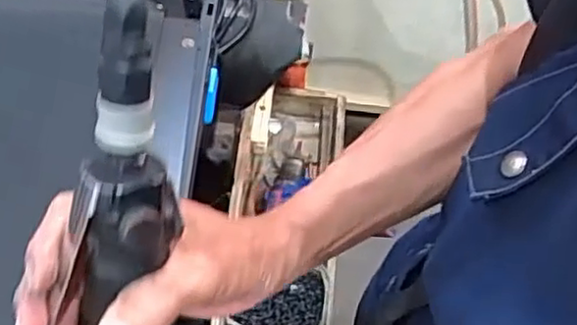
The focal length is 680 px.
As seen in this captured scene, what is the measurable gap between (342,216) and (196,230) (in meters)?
0.100

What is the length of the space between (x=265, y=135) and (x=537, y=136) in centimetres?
66.0

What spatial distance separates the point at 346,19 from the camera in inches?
57.36

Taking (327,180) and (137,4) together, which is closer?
(137,4)

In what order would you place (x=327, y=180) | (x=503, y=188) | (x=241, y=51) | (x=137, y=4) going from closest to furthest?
(x=137, y=4) < (x=503, y=188) < (x=327, y=180) < (x=241, y=51)

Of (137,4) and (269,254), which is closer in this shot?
(137,4)

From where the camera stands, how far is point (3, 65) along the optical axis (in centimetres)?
64.3

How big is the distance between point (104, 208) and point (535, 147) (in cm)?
21.5

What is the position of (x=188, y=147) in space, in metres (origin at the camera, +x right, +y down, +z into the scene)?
(-0.104, -0.015, 0.705)

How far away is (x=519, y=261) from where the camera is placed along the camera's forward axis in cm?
36.2

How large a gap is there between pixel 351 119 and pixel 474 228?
4.474ft

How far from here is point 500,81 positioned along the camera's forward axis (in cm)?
44.1

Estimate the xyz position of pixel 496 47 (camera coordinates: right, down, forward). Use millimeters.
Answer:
(130, -72, 454)

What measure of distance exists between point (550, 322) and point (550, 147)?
8.5 centimetres

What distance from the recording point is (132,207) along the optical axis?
1.004 ft

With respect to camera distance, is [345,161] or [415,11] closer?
[345,161]

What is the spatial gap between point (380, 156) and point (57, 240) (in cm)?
20.9

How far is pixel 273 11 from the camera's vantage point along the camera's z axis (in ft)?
2.470

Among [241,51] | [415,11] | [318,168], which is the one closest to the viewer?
[241,51]

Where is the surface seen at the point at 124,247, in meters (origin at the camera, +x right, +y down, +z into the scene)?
(-0.075, 0.039, 0.306)

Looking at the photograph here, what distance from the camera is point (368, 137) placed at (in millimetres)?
447

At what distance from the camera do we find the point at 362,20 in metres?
1.464

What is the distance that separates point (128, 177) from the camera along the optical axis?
0.301 meters
